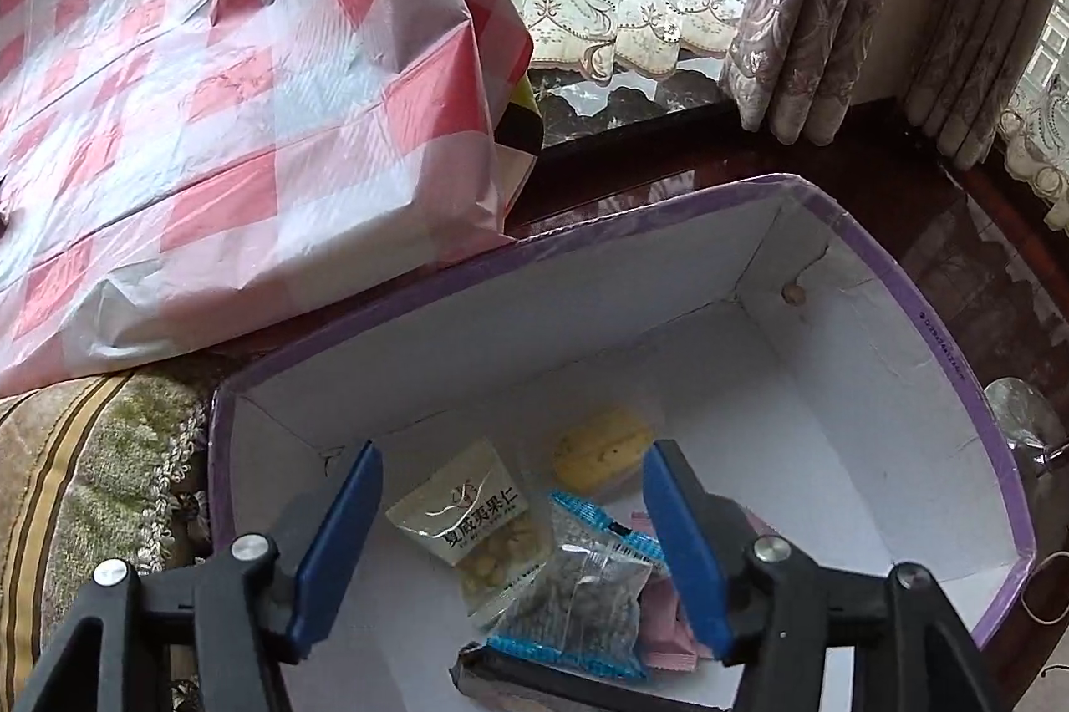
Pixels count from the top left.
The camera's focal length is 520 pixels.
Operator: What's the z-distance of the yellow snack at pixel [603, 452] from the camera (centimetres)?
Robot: 26.6
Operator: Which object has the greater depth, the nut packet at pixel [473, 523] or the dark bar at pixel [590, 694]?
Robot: nut packet
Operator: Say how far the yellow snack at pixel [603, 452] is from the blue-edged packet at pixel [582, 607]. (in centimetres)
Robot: 8.6
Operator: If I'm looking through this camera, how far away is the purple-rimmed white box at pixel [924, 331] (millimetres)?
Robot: 192
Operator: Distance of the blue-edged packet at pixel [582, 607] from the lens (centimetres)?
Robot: 20.8
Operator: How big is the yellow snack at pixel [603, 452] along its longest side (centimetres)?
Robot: 5.6
